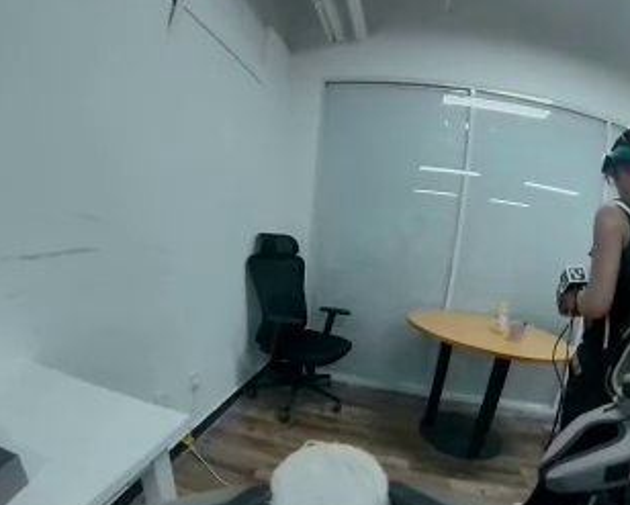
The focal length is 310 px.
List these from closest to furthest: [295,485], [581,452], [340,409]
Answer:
[295,485], [581,452], [340,409]

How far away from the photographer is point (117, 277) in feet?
3.362

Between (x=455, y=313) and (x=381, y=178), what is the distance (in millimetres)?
1125

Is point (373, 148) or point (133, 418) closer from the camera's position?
point (133, 418)

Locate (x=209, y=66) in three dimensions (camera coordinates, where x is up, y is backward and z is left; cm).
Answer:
(95.6, -148.6, 51.9)

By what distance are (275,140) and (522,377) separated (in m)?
2.621

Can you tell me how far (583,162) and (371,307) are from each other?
6.656 feet

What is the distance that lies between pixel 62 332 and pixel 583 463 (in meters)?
1.190

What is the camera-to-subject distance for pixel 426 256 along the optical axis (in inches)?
87.99

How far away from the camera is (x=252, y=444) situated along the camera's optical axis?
1.428 metres

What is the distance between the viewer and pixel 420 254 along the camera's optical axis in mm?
2246

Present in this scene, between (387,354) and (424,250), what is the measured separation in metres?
0.860

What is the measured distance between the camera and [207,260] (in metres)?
1.601

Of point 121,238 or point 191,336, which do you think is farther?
point 191,336

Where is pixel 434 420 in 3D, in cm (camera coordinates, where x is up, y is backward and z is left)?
(-109.4, -175.3, -81.5)

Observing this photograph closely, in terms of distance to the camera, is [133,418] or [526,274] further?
[526,274]

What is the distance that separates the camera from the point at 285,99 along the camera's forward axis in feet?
8.089

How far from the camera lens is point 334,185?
7.934ft

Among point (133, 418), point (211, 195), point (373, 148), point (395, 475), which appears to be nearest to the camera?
point (133, 418)

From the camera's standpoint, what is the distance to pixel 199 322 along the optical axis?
1524mm

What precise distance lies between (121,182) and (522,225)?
2.429 metres

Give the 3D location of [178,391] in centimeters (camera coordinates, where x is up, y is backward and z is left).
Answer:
(-65.1, -132.8, 68.1)

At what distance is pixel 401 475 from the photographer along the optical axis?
1.235 metres
